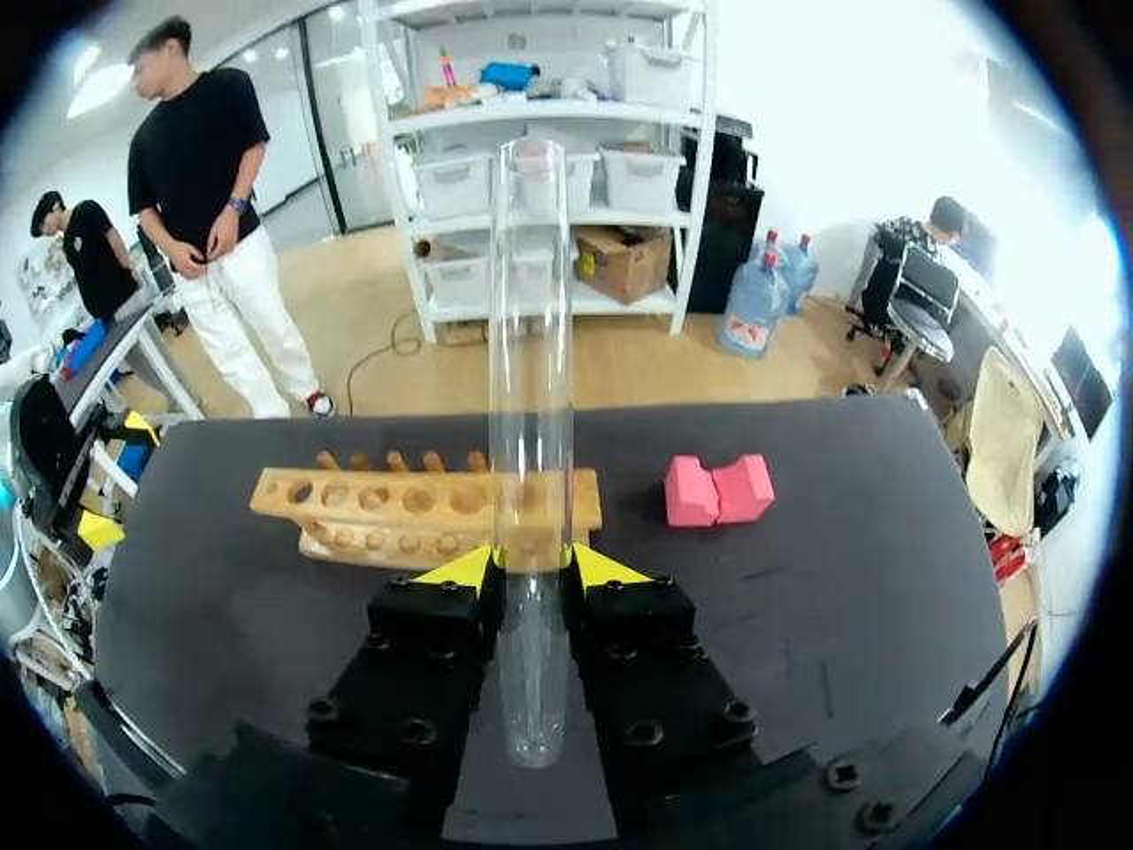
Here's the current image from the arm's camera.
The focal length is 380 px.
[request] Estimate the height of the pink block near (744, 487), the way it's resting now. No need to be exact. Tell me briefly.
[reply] I'd say 39 mm.
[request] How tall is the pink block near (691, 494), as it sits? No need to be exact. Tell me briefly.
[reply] It's 37 mm tall.
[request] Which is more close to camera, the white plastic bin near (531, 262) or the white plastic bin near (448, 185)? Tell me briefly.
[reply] Going with the white plastic bin near (531, 262).
